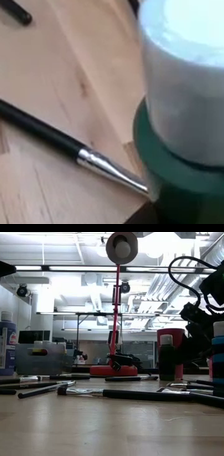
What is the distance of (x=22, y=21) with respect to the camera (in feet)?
0.798

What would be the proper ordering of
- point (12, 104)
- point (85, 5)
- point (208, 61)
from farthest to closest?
point (85, 5)
point (12, 104)
point (208, 61)

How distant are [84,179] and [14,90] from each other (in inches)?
2.67

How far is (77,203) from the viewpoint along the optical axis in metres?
0.156

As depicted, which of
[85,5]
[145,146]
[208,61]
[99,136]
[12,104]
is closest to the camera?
[208,61]

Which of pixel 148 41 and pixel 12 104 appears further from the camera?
pixel 12 104

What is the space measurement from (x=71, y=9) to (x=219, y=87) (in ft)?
0.684

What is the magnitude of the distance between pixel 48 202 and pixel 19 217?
0.012m

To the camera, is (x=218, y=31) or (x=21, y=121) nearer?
(x=218, y=31)

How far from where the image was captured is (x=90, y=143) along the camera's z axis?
0.577 ft

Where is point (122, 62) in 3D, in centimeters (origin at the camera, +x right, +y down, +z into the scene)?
(0.6, -2.5, 21.0)

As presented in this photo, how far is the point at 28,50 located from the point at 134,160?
0.319 feet

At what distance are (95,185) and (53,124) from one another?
0.040 meters

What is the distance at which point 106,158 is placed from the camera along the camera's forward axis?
16.3cm

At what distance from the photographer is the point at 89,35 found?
230 millimetres

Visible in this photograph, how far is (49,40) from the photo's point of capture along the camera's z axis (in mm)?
232

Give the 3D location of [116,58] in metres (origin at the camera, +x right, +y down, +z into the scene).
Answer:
(0.003, -0.027, 0.213)

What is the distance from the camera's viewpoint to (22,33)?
24.0 centimetres

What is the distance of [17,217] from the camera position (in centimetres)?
15.7

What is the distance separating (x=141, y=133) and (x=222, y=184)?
0.70 inches

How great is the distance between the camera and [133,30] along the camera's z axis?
0.746 ft

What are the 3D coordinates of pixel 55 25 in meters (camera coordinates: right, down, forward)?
(-0.031, -0.049, 0.241)

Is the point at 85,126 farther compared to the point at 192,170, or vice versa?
the point at 85,126
